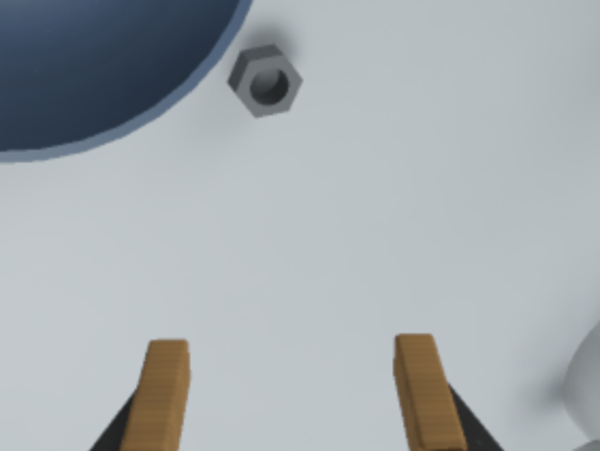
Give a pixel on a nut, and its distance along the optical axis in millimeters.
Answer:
[272, 97], 232 millimeters

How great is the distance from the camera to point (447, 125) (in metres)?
0.261

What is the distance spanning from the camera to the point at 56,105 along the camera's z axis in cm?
20.2

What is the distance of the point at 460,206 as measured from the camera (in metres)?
0.279

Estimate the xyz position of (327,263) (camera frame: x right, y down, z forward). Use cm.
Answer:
(0.9, 1.1, 27.2)

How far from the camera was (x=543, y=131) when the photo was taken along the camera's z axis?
27.5cm

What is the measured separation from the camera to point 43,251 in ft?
0.780

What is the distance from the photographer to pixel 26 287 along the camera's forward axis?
0.792 feet

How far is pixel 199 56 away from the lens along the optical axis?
0.657 ft

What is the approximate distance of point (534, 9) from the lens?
0.822 feet
